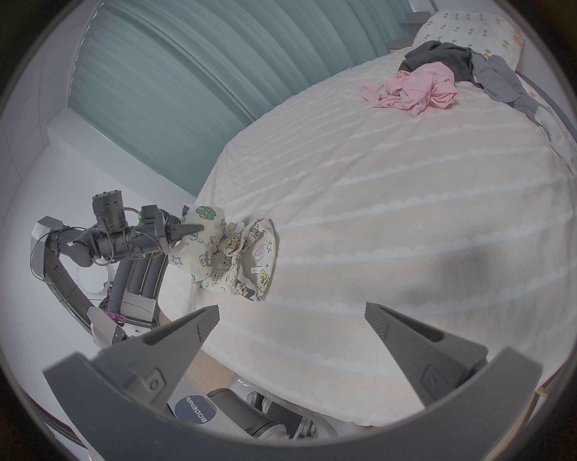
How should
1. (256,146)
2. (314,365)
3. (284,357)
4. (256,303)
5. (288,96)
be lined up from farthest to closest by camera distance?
(288,96), (256,146), (256,303), (284,357), (314,365)

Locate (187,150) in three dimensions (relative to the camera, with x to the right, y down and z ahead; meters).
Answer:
(-1.202, -0.961, 1.539)

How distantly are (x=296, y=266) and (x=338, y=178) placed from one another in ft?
0.664

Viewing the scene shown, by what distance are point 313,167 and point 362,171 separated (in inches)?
5.34

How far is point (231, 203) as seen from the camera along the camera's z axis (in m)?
0.571

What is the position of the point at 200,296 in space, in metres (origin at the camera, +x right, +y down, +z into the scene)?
(-0.272, 0.205, 0.422)

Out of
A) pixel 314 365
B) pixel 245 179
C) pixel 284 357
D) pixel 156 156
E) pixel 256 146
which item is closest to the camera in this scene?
pixel 314 365

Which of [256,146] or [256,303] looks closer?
[256,303]

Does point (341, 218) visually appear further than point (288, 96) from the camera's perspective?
No

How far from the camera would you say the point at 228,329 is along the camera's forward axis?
11.88 inches

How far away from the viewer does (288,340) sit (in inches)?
8.72

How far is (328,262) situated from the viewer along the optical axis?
0.246 meters

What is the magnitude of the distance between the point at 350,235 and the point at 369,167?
0.492 feet

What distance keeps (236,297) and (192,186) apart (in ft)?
7.638

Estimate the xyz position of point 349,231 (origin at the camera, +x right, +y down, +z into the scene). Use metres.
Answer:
(0.102, 0.001, 0.246)

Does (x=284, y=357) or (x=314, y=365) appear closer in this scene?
(x=314, y=365)

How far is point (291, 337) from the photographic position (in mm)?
220

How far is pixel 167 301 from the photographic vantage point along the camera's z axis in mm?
588

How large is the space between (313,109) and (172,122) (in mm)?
1608

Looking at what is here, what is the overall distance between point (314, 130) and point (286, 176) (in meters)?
0.217

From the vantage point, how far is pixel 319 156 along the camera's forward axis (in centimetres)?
38.7

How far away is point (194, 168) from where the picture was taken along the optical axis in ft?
5.847

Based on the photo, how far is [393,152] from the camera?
0.254 m
